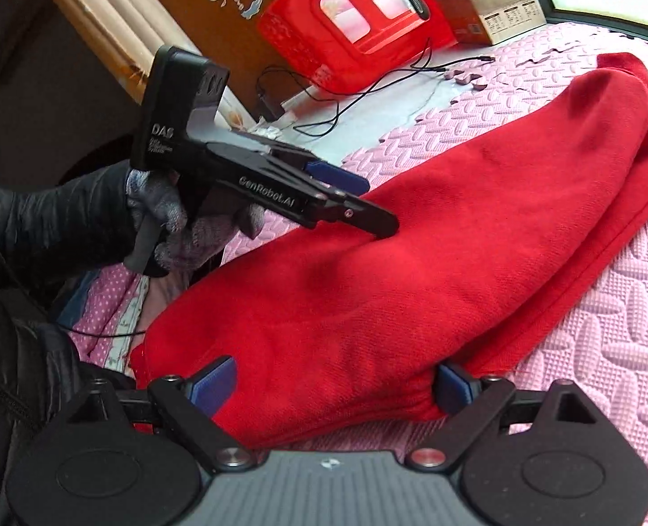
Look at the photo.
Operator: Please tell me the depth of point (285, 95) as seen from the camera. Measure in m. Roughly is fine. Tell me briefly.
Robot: Seen from the camera, point (285, 95) lies at a depth of 1.03 m.
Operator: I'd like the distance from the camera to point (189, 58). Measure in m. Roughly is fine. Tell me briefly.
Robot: Looking through the camera, point (189, 58) is about 0.17 m away.
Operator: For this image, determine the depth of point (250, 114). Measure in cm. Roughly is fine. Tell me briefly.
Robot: The z-distance from the camera to point (250, 114) is 104 cm.
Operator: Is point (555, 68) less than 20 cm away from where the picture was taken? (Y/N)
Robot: N.
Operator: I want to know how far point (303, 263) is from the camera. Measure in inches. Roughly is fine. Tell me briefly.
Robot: Seen from the camera, point (303, 263) lies at a depth of 9 in.
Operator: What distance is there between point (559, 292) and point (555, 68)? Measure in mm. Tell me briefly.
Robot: Straight-line distance, point (559, 292) to point (555, 68): 360 mm.
